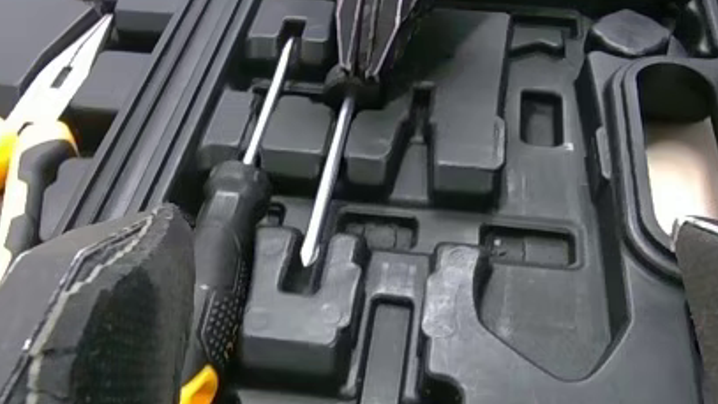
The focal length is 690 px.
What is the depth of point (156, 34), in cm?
25.5
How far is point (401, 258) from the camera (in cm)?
20.5
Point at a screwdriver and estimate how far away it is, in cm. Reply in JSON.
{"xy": [239, 191], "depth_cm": 20.3}
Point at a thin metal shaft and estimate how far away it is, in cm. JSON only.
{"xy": [309, 253], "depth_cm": 19.6}
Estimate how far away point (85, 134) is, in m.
0.229
